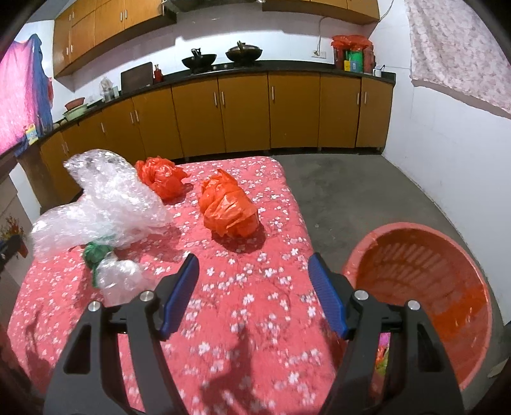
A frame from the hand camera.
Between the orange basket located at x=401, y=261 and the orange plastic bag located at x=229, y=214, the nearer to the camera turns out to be the orange plastic bag.
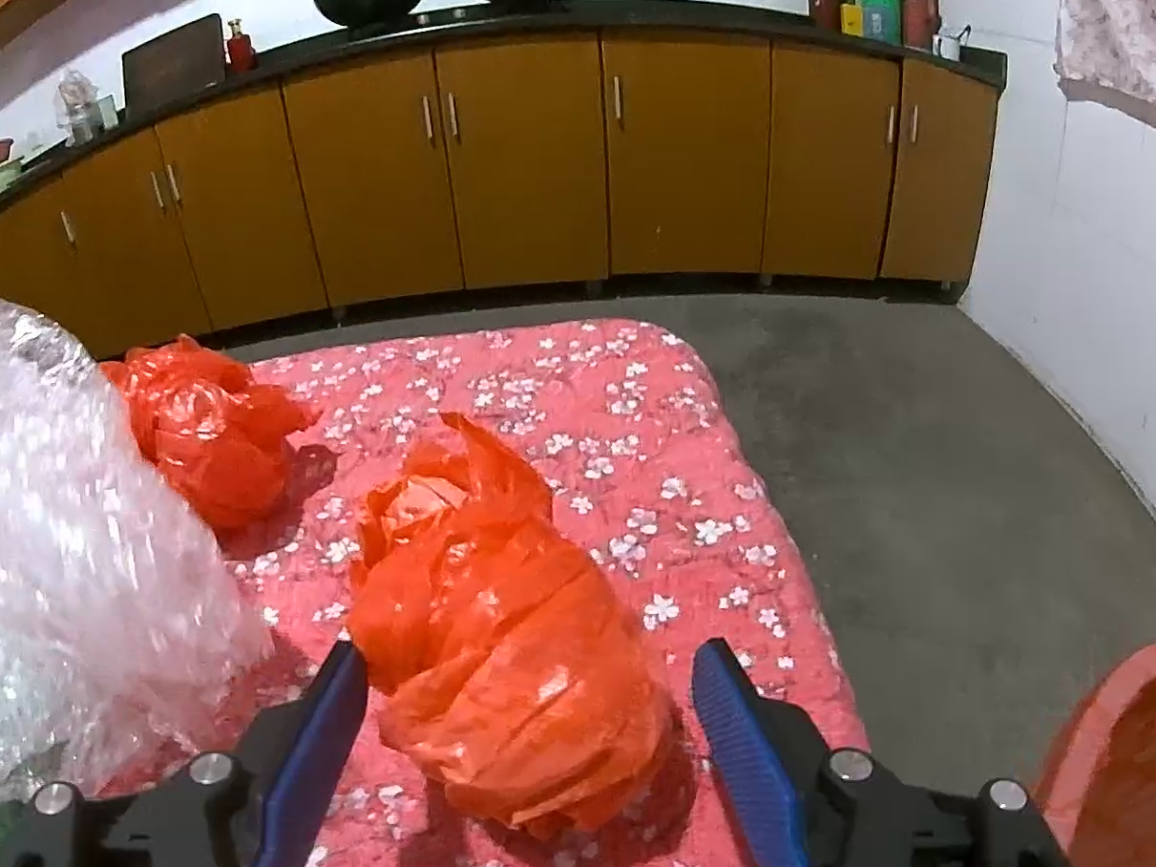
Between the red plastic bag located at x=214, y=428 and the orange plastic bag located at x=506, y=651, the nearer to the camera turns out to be the orange plastic bag.
